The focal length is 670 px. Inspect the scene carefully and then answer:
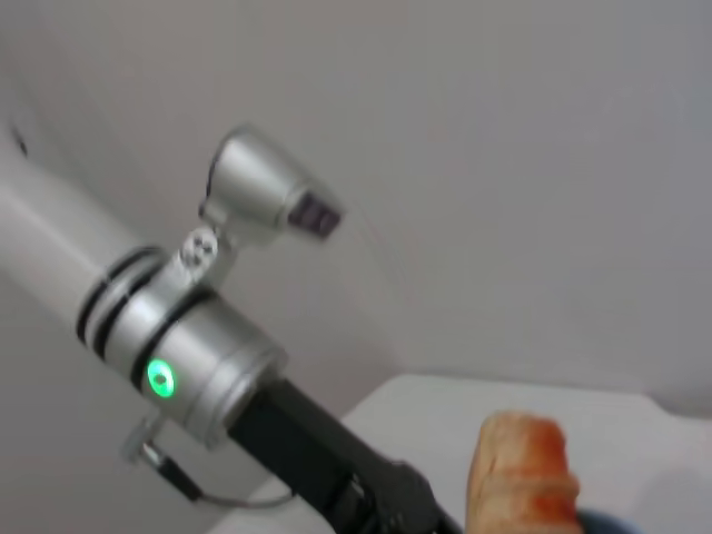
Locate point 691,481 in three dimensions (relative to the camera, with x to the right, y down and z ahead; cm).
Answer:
(22.8, 14.8, 47.3)

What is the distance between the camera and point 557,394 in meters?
0.67

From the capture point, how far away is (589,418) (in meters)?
0.60

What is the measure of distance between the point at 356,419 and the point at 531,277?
34.9 centimetres

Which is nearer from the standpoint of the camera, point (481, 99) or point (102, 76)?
point (481, 99)

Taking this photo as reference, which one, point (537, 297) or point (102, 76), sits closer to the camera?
point (537, 297)

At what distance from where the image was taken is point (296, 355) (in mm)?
1052

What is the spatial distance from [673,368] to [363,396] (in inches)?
20.60

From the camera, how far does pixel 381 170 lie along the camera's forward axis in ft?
2.25

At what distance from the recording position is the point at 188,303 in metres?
0.38

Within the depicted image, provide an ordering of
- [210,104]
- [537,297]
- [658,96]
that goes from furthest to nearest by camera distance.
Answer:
[210,104] > [537,297] > [658,96]

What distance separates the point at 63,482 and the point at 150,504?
0.407 ft

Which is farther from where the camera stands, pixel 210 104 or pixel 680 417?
pixel 210 104

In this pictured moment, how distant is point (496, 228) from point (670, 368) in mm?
183

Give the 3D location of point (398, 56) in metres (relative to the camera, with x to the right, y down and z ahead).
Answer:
(0.030, -0.182, 0.580)

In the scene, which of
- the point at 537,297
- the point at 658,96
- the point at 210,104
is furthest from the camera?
the point at 210,104

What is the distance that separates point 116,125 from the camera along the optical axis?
1.02m

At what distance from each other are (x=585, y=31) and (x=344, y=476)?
31.9cm

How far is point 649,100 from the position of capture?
43.9cm

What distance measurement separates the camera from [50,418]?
0.95 metres

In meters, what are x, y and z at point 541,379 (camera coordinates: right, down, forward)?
(0.181, 0.113, 0.688)

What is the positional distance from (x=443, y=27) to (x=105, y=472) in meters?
0.78

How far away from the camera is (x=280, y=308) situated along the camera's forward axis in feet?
3.34
